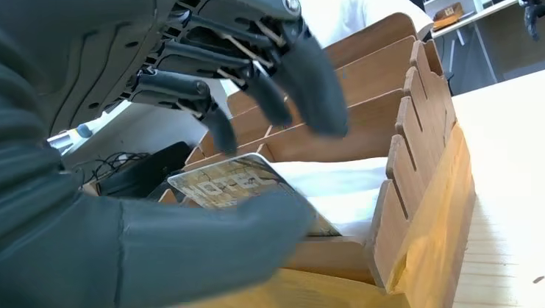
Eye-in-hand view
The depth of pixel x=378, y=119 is 0.161 m.
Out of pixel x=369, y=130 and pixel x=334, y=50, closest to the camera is pixel x=369, y=130.
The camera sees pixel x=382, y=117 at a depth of 0.160 m.
